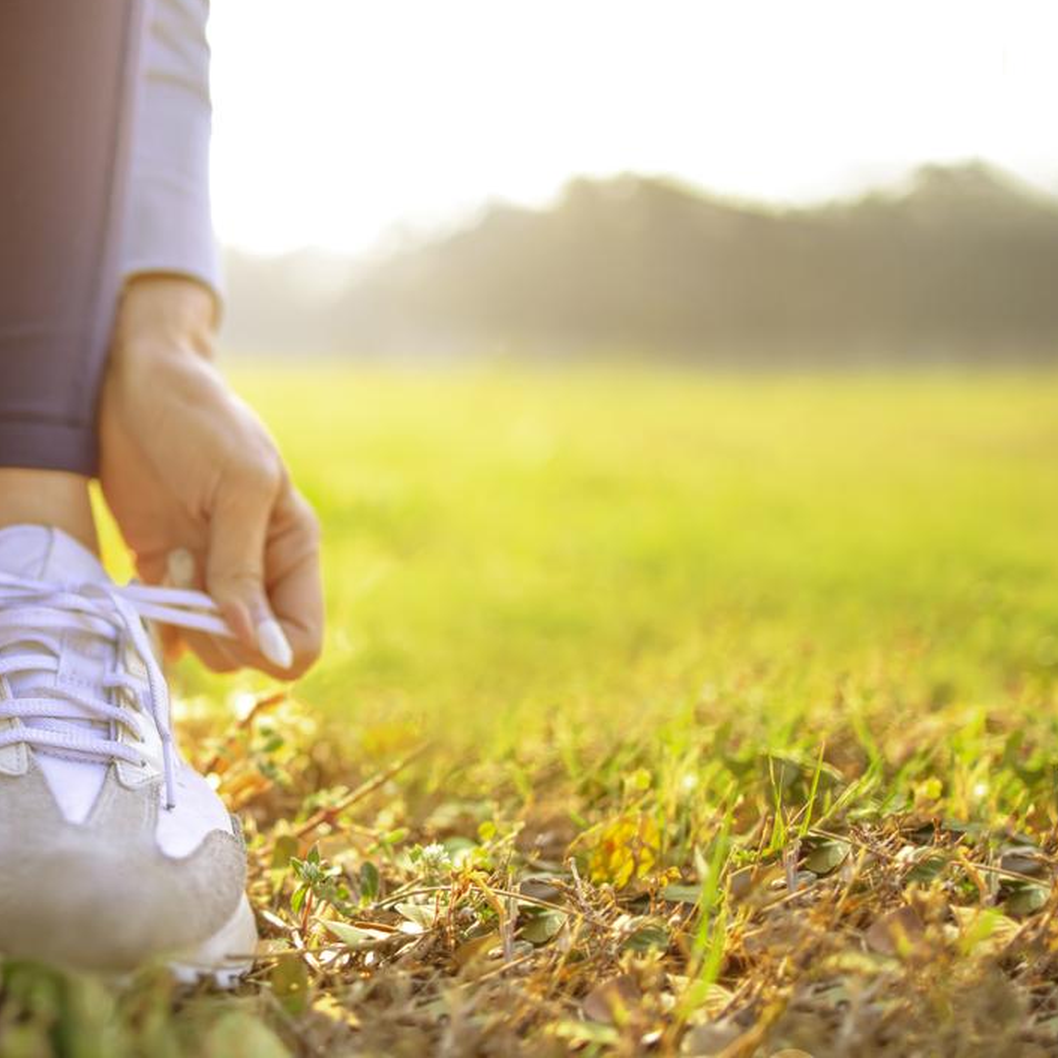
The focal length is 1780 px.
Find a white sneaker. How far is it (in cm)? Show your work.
Pixel: (62, 777)
Edges: (3, 531), (111, 971)
Size in pixels = √((111 - 3)² + (971 - 531)²) = 453 px
True size ≈ 14.0 cm
Distance from the camera = focal length × true size / size in pixels = 1780 × 14.0 / 453 = 55.0 cm
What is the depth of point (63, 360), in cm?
66.3
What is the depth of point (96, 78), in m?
0.681
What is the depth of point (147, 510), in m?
0.705
